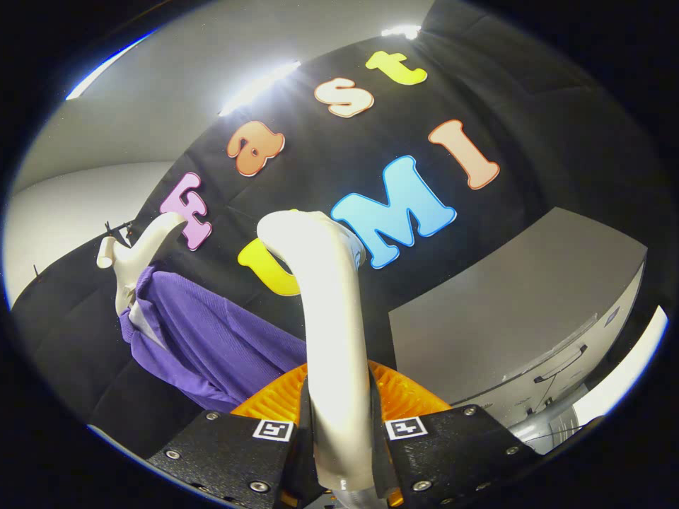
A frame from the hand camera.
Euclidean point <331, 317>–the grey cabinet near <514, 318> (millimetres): 324
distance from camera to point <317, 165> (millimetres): 735
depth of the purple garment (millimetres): 267
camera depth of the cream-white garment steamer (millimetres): 110
